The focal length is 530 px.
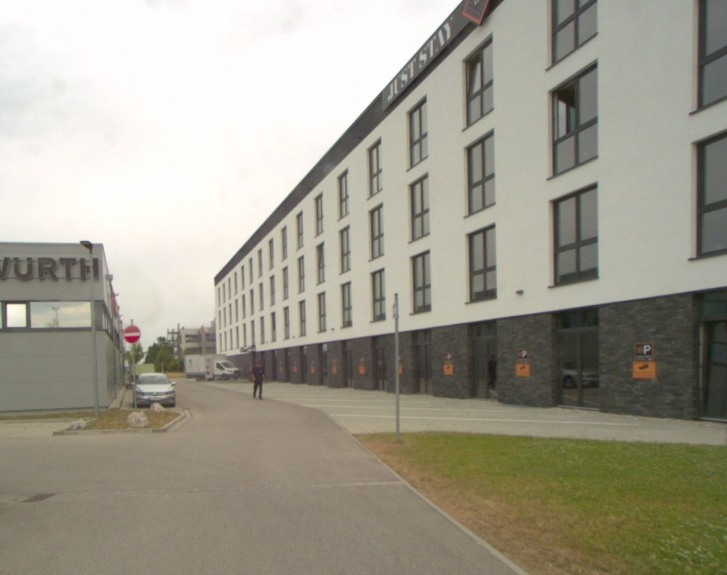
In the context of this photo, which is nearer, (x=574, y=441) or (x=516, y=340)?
(x=574, y=441)

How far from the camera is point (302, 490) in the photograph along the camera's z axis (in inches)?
286

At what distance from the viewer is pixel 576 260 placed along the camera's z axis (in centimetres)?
1709

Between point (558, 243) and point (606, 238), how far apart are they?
1.83m

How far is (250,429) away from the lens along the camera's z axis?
13.7 meters

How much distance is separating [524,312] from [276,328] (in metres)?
31.1

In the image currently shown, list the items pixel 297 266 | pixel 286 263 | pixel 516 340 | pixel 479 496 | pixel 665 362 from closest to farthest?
1. pixel 479 496
2. pixel 665 362
3. pixel 516 340
4. pixel 297 266
5. pixel 286 263

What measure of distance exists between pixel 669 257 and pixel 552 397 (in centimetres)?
497

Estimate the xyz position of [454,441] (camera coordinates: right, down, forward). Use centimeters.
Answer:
(188, 331, 1155)

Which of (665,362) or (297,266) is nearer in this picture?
(665,362)

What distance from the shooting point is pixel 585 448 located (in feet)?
34.3

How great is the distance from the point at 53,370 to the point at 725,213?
20535mm

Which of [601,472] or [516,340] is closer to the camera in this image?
[601,472]

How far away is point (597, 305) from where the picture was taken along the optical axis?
1571 cm

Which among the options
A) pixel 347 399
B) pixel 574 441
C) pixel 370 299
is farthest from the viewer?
pixel 370 299

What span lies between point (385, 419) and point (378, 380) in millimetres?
12596

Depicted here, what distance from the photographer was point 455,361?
21.3 metres

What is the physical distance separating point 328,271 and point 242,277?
2750 centimetres

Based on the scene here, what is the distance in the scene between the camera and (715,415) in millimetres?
13046

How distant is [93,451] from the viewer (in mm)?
10573

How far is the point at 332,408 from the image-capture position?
19.5 meters

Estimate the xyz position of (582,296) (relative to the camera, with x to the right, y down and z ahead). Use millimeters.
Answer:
(5809, 400, 16181)

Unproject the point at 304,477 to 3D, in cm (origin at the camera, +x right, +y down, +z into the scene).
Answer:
(-94, 298, 798)
